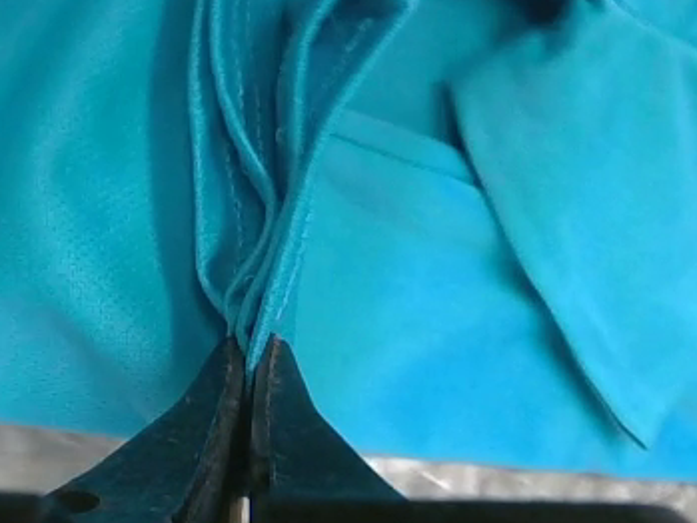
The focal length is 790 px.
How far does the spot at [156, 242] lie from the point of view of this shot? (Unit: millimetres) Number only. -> 180
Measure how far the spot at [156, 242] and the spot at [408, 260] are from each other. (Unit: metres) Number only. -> 0.089
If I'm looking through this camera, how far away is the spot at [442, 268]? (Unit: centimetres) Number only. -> 24.8
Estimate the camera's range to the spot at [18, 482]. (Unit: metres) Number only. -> 0.213
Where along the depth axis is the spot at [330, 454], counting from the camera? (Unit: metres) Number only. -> 0.091
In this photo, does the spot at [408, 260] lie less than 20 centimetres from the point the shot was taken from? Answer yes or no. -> No
